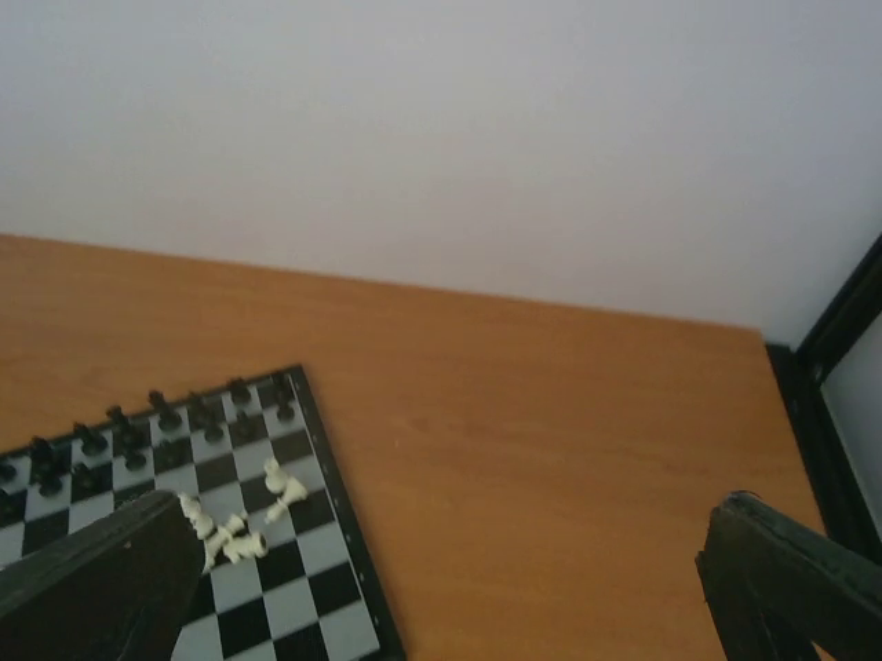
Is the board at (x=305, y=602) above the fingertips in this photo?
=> nope
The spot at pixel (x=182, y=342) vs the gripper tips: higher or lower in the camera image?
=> higher
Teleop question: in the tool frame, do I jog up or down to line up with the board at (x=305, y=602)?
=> down
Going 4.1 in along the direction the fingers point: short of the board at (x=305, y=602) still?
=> yep
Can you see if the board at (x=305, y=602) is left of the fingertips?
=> yep
